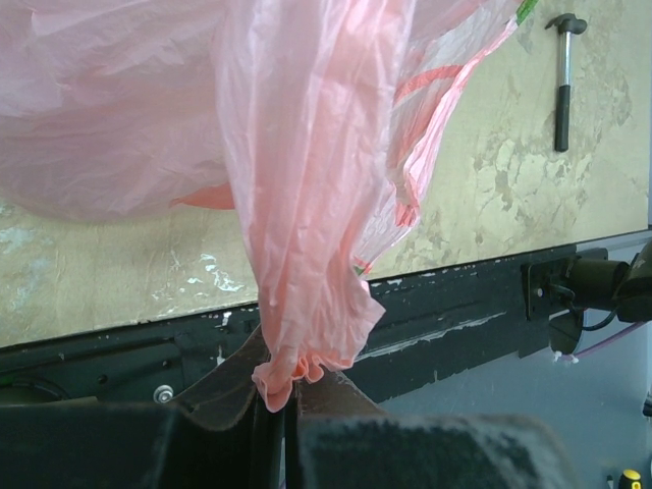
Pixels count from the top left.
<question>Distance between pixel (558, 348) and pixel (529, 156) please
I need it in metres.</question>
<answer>That's roughly 0.253 m.</answer>
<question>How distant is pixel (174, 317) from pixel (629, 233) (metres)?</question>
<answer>roughly 0.712 m</answer>
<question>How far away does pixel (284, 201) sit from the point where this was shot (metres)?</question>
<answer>Estimated at 0.090 m.</answer>
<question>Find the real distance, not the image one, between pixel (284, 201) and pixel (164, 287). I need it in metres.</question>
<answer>About 0.231 m, straight-line.</answer>
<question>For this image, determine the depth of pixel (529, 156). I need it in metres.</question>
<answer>I'd say 0.534 m.</answer>
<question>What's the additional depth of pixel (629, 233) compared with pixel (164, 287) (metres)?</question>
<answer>0.407 m behind.</answer>
